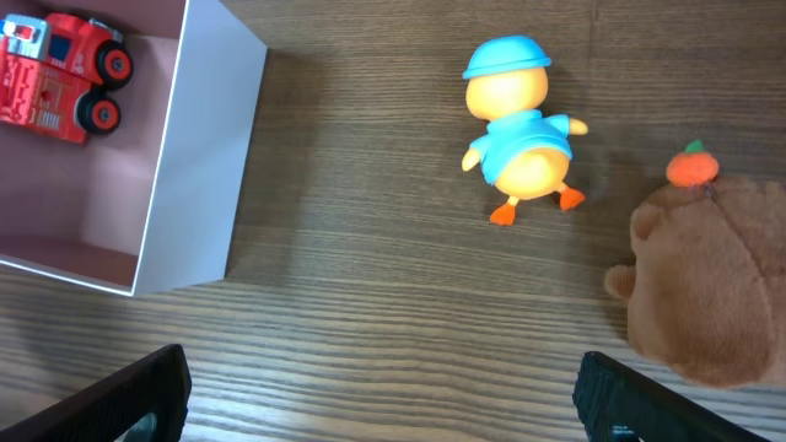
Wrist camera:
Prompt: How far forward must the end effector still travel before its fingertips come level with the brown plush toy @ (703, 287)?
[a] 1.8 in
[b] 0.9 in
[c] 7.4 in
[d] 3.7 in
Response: d

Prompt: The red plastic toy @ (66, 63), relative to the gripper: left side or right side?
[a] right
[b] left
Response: b

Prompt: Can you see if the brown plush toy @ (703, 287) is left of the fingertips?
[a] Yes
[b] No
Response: b

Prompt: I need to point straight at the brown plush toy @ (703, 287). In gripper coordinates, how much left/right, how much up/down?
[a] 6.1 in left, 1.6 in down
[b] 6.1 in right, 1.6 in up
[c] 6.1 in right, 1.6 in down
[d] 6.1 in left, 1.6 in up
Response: c

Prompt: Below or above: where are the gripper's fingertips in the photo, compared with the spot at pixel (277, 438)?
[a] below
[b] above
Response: b

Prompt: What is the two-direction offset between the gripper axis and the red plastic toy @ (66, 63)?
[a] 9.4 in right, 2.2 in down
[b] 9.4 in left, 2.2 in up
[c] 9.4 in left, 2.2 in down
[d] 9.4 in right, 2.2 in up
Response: b

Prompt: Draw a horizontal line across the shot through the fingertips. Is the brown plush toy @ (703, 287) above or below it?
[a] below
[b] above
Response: b

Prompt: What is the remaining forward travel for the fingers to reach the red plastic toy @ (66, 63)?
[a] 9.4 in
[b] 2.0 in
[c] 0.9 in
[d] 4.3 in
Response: a

